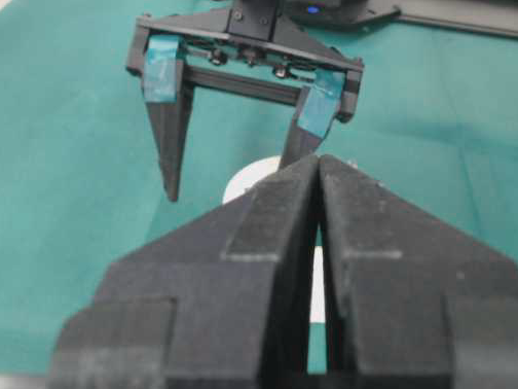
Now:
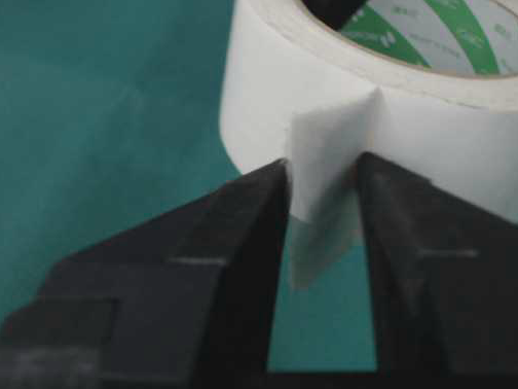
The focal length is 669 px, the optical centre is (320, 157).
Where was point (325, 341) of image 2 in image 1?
hidden
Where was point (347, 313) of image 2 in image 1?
hidden
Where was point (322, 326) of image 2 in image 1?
hidden
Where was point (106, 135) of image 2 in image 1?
[73, 119]
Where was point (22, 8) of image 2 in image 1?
out of view
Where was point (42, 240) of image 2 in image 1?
[41, 177]
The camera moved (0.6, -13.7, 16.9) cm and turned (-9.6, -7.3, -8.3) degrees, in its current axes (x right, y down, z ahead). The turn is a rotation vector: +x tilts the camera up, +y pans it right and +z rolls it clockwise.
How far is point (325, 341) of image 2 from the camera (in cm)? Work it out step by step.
Match in image 1: hidden, so can't triangulate
Depth by eye ≈ 32.9 cm
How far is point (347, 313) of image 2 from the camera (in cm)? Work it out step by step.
Match in image 1: hidden, so can't triangulate
Depth by eye ≈ 34.2 cm
